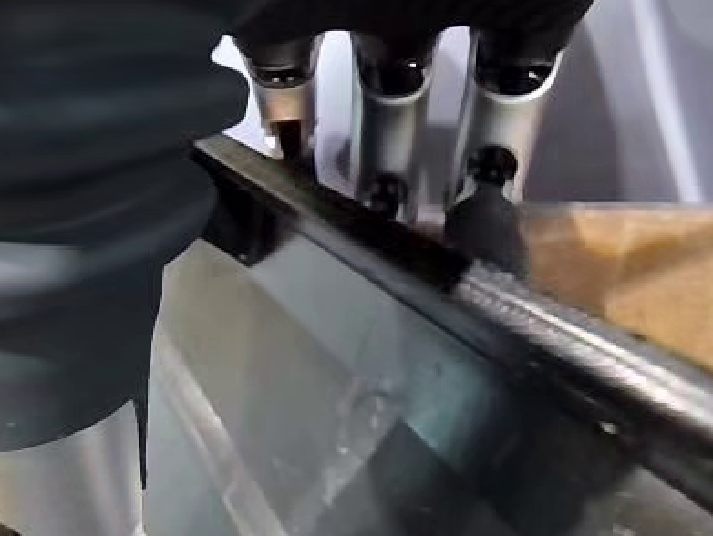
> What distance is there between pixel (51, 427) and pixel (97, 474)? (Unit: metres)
0.011 metres
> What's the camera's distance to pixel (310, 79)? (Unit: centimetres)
13.7 centimetres
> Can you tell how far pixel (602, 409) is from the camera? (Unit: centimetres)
6.1 centimetres
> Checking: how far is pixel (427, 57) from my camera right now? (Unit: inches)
4.8 inches
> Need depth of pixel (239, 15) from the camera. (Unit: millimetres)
58 millimetres
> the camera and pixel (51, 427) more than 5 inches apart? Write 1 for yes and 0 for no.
0
